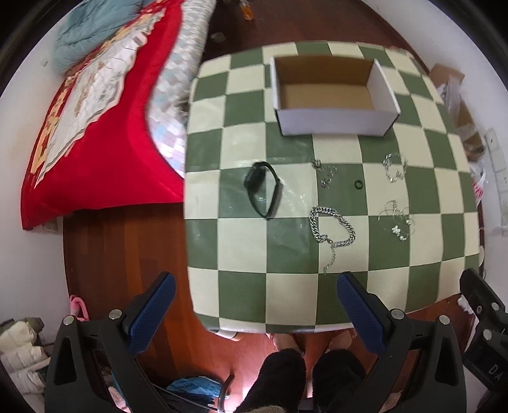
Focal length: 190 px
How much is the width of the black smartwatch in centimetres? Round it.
5 centimeters

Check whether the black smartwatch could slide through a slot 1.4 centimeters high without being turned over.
no

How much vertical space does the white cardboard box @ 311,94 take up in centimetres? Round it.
7 centimeters

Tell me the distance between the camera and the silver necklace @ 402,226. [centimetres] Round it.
23 centimeters

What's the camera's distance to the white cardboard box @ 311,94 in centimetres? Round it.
29 centimeters

